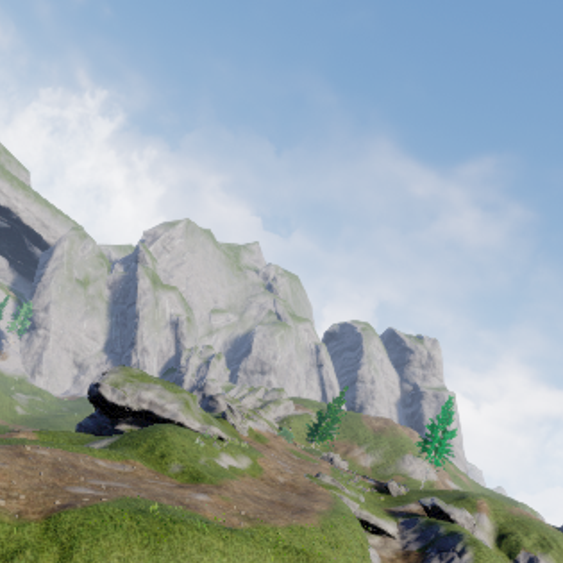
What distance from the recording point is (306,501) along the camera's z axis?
36.5 metres

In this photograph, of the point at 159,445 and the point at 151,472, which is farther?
the point at 159,445

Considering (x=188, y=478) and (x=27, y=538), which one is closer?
(x=27, y=538)

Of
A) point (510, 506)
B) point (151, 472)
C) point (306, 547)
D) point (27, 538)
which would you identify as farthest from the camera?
point (510, 506)

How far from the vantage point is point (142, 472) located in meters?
30.6

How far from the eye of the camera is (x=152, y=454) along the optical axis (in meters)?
35.0

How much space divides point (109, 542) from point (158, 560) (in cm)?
181

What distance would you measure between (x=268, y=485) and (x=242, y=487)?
20.8 feet

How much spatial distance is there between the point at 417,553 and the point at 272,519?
1878 cm

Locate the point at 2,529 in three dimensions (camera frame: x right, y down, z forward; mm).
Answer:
(-9688, 8639, 17548)

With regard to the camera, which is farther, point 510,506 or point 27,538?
point 510,506

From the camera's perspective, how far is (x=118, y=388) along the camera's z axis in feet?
156

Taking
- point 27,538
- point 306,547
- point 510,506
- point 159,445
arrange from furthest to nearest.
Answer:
point 510,506, point 159,445, point 306,547, point 27,538

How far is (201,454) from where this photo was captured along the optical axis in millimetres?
37258

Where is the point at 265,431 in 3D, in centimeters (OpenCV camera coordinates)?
(-214, 1691, 6279)

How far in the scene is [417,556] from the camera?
137 ft

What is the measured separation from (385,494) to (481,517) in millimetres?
8992

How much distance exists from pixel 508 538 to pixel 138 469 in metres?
36.8

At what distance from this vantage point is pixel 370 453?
7952 centimetres

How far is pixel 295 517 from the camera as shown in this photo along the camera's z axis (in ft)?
98.8

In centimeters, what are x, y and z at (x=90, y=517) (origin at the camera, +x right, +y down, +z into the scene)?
(-703, 868, 1917)

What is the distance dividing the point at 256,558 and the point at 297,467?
30.5 m

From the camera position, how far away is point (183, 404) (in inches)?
1905
